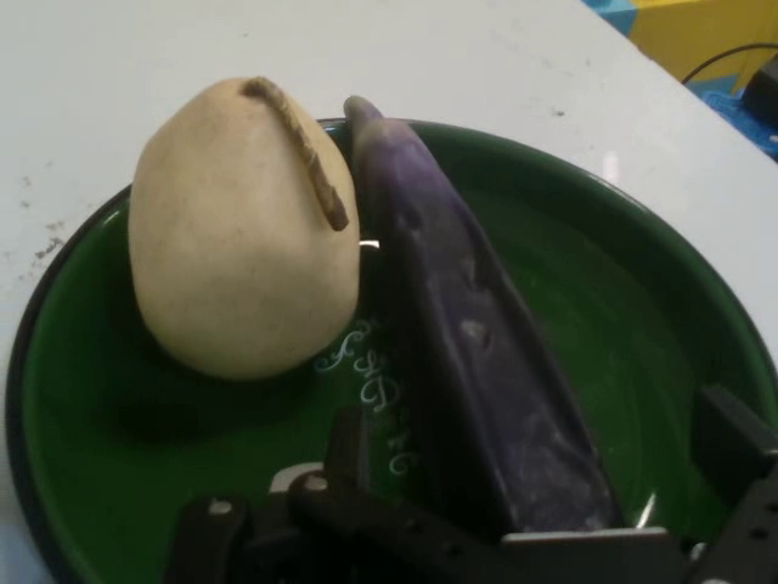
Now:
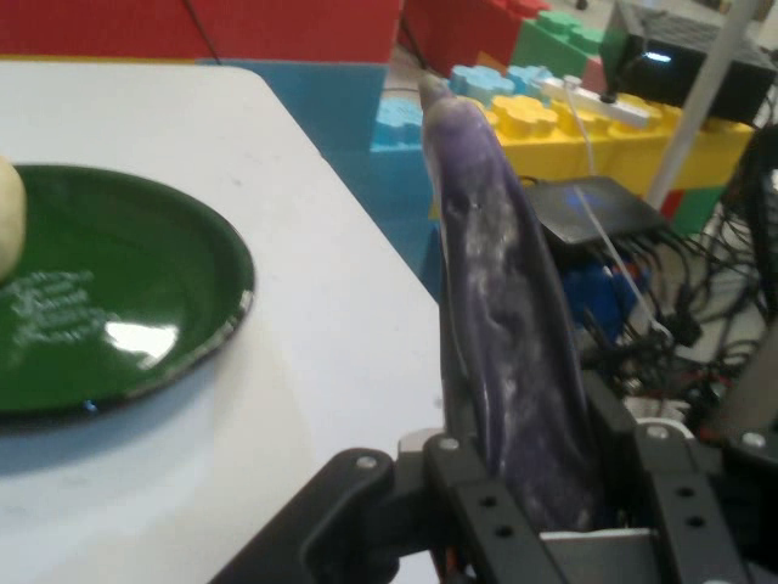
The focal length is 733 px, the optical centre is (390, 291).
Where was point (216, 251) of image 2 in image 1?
[640, 261]
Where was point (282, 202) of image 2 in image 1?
[636, 141]
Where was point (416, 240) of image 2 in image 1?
hidden
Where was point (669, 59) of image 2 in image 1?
out of view
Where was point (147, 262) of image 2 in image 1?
[515, 280]
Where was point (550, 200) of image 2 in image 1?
out of view
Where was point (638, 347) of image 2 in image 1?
out of view
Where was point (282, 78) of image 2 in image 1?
out of view
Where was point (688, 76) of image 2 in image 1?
out of view
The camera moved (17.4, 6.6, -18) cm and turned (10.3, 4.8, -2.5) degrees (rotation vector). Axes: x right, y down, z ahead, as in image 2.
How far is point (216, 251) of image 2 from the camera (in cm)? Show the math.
Match in image 1: (640, 261)
Lens distortion: small
Without the rotation = (640, 261) rotated by (-10.3, -4.8, 2.5) degrees = (573, 402)
Parallax in x = 573 - 216 = 357 px
Pixels from centre = 573 - 390 = 183 px
Depth = (focal length * move right - pixels from centre * move ahead) / parallax = (733 * 17.4 - 183 * (-18)) / 357 = (12754.2 - (-3294)) / 357 = 16048.2 / 357 = 45.0 cm
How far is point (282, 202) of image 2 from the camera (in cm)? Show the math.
Match in image 1: (636, 141)
Lens distortion: small
Without the rotation = (636, 141) rotated by (-10.3, -4.8, 2.5) degrees = (569, 286)
Parallax in x = 569 - 282 = 287 px
Pixels from centre = 569 - 390 = 179 px
Depth = (focal length * move right - pixels from centre * move ahead) / parallax = (733 * 17.4 - 179 * (-18)) / 287 = (12754.2 - (-3222)) / 287 = 15976.2 / 287 = 55.7 cm
